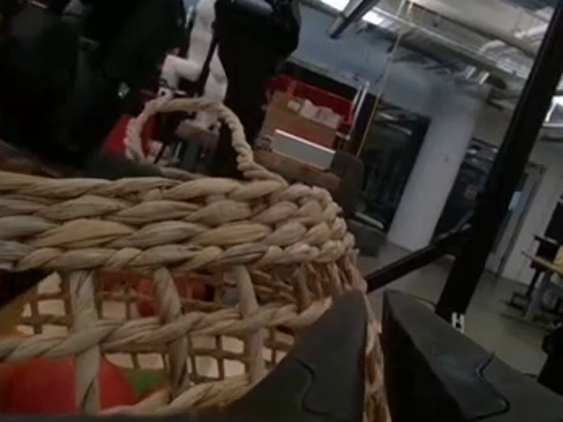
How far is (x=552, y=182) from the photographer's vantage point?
15.666 ft

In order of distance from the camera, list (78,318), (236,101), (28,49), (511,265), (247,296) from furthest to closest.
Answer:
1. (511,265)
2. (236,101)
3. (28,49)
4. (247,296)
5. (78,318)

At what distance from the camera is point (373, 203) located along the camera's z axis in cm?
504.2

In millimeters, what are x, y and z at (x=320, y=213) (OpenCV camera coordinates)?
(17, 1, 220)

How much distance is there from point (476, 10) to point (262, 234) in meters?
5.124

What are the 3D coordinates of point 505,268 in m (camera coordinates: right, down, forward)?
(2.134, 0.547, 4.800)

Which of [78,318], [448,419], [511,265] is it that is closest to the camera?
[448,419]

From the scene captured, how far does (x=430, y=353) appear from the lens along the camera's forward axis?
0.075 m

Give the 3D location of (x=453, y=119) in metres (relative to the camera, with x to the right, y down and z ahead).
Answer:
(1.682, -0.894, 5.015)

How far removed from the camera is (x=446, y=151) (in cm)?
500.9

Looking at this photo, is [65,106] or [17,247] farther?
[65,106]

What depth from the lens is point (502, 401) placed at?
0.060 metres

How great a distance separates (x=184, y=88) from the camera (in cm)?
266.6

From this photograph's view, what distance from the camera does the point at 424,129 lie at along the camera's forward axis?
503.0cm

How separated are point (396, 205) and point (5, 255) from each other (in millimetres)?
5013

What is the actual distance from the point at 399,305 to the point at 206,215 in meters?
0.098

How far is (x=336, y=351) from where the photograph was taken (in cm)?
7.6

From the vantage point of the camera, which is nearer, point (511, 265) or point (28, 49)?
point (28, 49)

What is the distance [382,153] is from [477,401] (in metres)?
5.088

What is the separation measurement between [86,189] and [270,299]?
0.071 m

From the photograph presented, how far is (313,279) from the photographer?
203 millimetres

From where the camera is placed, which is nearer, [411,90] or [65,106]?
[65,106]

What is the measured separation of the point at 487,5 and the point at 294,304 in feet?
16.912
